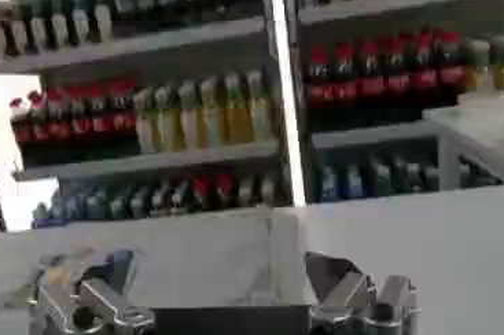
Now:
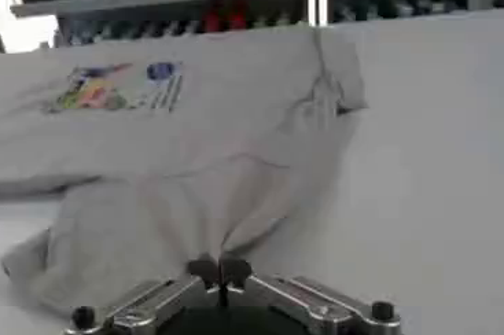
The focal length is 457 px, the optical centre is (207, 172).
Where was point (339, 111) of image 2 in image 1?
hidden
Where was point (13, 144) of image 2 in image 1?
out of view
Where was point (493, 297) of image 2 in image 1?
out of view
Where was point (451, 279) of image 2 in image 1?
out of view
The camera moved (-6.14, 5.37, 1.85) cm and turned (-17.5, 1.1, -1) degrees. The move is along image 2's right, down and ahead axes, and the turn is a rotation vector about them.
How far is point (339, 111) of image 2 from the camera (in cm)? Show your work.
Match in image 1: hidden, so can't triangulate
Depth ≈ 40.0 cm
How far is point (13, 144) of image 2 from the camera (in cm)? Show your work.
Match in image 1: out of view, so can't triangulate
Depth ≈ 41.9 cm
